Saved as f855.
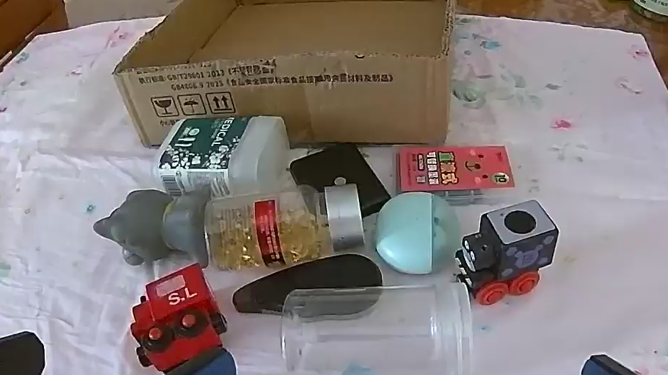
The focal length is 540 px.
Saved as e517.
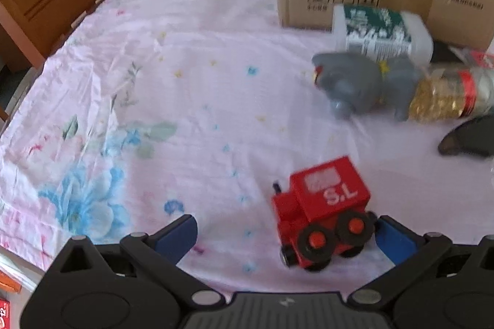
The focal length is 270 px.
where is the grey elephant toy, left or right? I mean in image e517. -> right
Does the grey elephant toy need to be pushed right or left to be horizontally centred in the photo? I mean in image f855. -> right
